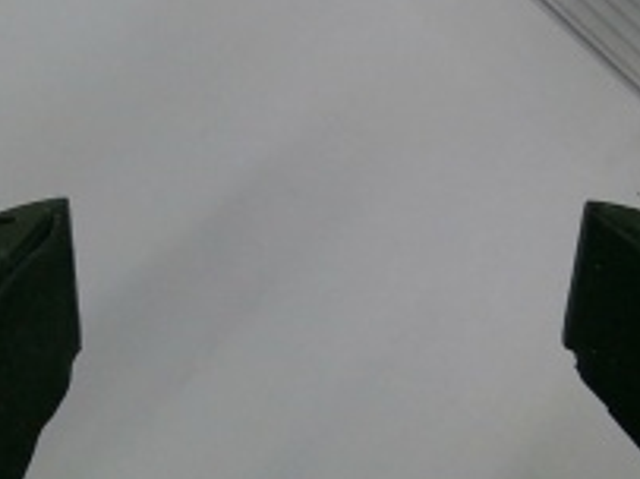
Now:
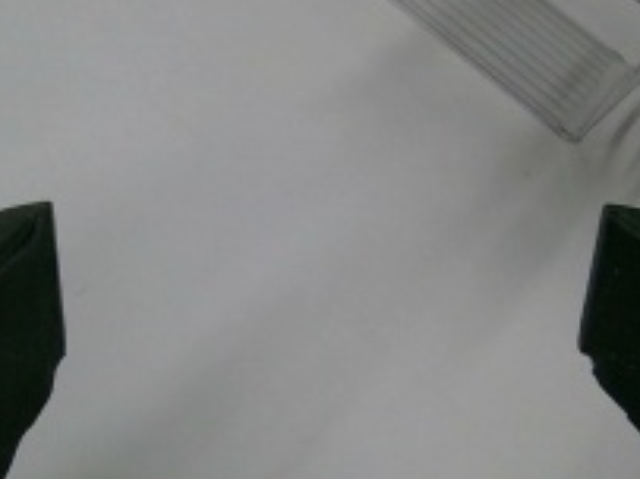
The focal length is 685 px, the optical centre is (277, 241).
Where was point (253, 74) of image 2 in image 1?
[349, 102]
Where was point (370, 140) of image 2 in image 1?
[469, 171]
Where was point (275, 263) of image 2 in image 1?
[366, 330]
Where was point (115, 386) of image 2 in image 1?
[221, 469]
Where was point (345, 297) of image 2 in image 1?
[432, 361]
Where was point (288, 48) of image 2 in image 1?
[386, 62]
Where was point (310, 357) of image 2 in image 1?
[396, 428]
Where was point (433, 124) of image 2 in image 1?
[540, 141]
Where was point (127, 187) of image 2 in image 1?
[224, 260]
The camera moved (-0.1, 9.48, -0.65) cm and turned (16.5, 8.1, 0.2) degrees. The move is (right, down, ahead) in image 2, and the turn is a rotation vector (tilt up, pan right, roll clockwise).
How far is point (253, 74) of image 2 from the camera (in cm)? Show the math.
In image 1: (349, 102)
Lens distortion: small
Without the rotation = (349, 102) rotated by (-16.5, -8.1, -0.2) degrees = (251, 302)
Parallax in y = 302 − 74 = 228 px
Pixels from centre = 302 − 241 = 61 px
Depth = (focal length × move down − pixels from centre × move ahead) ÷ parallax = (685 × 9.48 − 61 × (-0.65)) ÷ 228 = (6493.8 − (-39.65)) ÷ 228 = 6533.45 ÷ 228 = 28.7 cm
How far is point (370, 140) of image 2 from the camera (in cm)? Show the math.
In image 1: (469, 171)
Lens distortion: small
Without the rotation = (469, 171) rotated by (-16.5, -8.1, -0.2) degrees = (369, 369)
Parallax in y = 369 − 140 = 229 px
Pixels from centre = 369 − 241 = 128 px
Depth = (focal length × move down − pixels from centre × move ahead) ÷ parallax = (685 × 9.48 − 128 × (-0.65)) ÷ 229 = (6493.8 − (-83.2)) ÷ 229 = 6577 ÷ 229 = 28.7 cm
